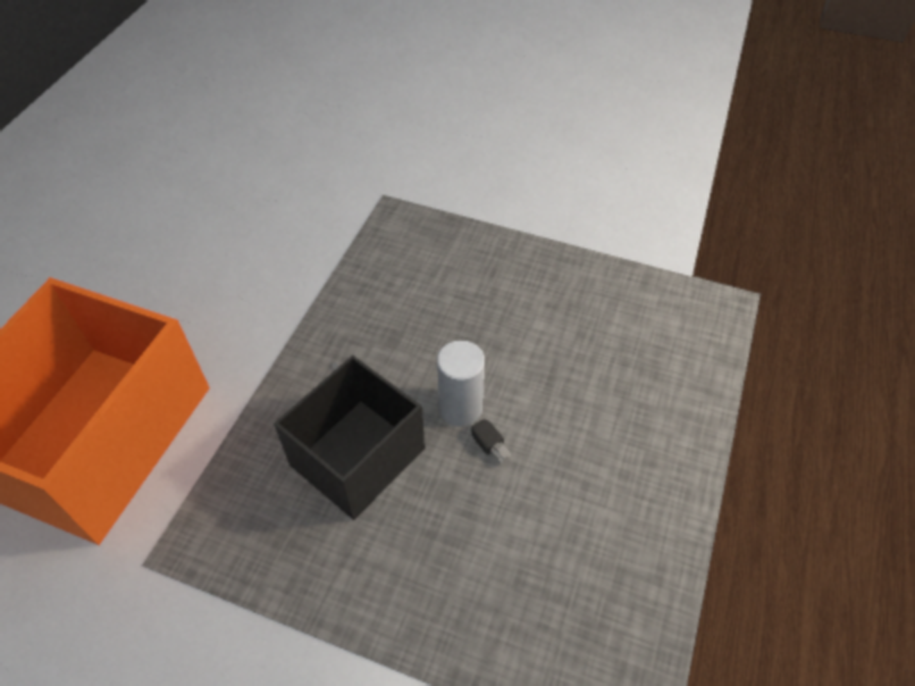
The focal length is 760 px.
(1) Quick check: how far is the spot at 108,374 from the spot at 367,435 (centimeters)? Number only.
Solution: 25
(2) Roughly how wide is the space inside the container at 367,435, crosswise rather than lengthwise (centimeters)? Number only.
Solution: 7
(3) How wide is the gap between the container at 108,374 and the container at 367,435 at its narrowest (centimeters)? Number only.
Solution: 11
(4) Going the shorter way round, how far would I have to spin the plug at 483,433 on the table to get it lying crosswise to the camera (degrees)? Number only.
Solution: 56
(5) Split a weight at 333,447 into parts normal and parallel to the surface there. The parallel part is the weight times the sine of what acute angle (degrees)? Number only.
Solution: 0
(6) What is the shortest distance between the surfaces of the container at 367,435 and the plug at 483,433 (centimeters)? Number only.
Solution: 4
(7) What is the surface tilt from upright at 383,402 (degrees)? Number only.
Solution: 0
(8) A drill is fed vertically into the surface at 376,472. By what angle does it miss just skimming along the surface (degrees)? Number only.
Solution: 0
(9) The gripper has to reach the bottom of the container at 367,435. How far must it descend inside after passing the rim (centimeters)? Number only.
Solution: 7
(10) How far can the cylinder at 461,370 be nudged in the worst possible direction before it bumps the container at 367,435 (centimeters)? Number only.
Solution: 3
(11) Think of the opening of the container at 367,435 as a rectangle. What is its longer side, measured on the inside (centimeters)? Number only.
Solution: 8
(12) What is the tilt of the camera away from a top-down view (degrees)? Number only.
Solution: 37
